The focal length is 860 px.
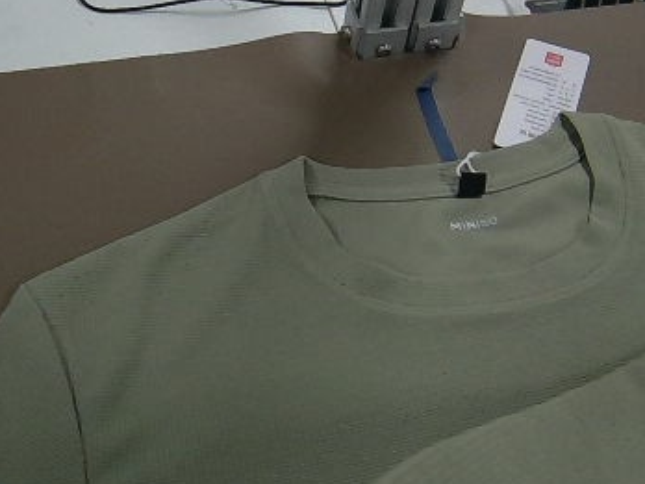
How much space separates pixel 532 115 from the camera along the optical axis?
0.527 m

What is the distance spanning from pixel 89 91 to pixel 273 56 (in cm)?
11.7

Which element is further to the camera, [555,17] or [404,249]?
[555,17]

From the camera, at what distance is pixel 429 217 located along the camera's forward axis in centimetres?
47.2

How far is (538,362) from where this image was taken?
42.7 cm

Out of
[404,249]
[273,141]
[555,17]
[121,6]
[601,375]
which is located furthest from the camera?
[121,6]

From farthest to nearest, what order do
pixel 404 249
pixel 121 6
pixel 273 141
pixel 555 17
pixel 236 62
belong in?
pixel 121 6 → pixel 555 17 → pixel 236 62 → pixel 273 141 → pixel 404 249

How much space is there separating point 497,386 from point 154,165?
215mm

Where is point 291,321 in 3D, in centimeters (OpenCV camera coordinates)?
(-1.5, 3.9, 42.5)

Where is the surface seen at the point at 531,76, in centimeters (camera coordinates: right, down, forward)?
(12.9, -10.3, 54.6)

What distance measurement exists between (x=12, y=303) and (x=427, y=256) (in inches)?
8.38

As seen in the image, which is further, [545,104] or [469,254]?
[545,104]

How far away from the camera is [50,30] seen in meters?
0.684

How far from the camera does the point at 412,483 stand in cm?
37.8

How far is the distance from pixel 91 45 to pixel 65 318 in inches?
13.42

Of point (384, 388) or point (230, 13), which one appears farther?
point (230, 13)

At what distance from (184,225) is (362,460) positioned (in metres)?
0.152

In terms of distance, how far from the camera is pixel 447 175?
49.0cm

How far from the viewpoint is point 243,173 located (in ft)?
1.567

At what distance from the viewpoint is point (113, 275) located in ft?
1.398

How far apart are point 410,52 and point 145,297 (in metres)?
0.237

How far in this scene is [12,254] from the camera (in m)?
0.430

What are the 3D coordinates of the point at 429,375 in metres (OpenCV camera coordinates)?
(0.050, 0.063, 0.416)
